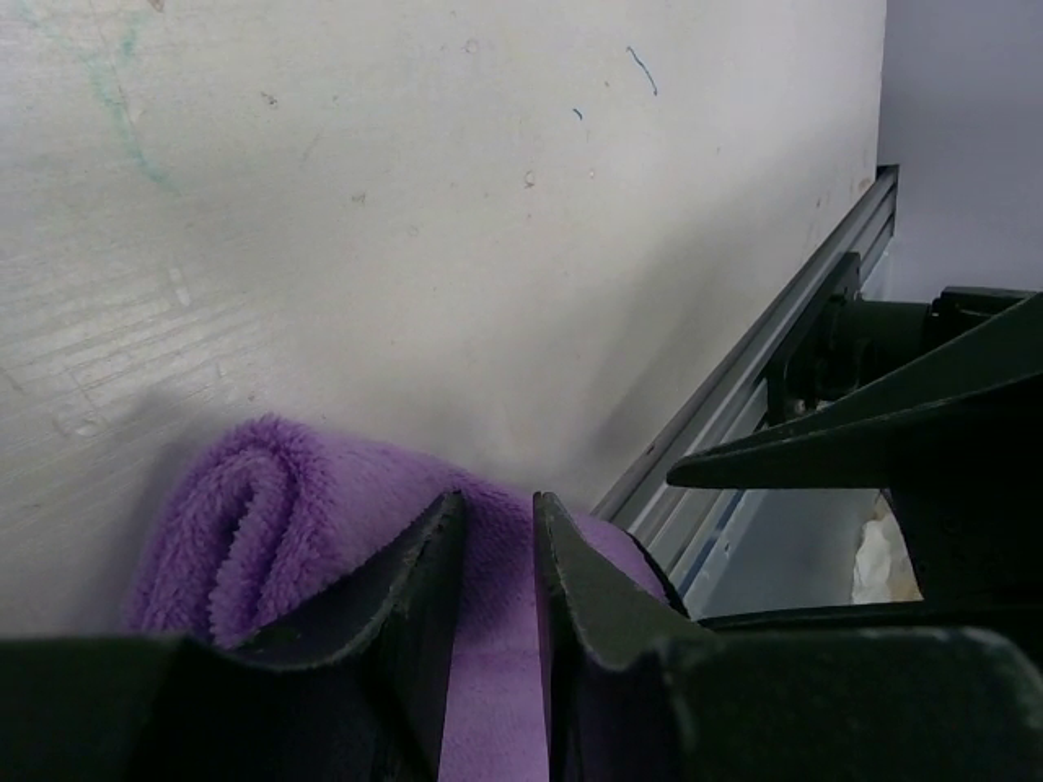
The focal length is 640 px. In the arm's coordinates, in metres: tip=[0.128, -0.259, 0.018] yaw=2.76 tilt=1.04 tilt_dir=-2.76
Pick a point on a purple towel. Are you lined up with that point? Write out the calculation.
Purple towel: at (284, 505)
Where the gripper would land if lowered straight down: (490, 499)
Offset right in the image ~ -0.052 m
Offset up in the image ~ 0.015 m
Image right, in the arm's axes = (cos(yaw), sin(yaw)) = (cos(2.76), sin(2.76)) = (-0.928, 0.372)
Image up, in the arm's axes = (-sin(yaw), cos(yaw)) = (-0.372, -0.928)
Move = offset right * image right + offset up * image up = -0.052 * (-0.928, 0.372) + 0.015 * (-0.372, -0.928) = (0.043, -0.033) m
Goal = tip + move = (0.128, -0.259) + (0.043, -0.033) = (0.171, -0.292) m
Distance to move = sqrt(0.043**2 + (-0.033)**2) = 0.054 m
Lined up (within 0.02 m)? 0.054 >= 0.02, so no
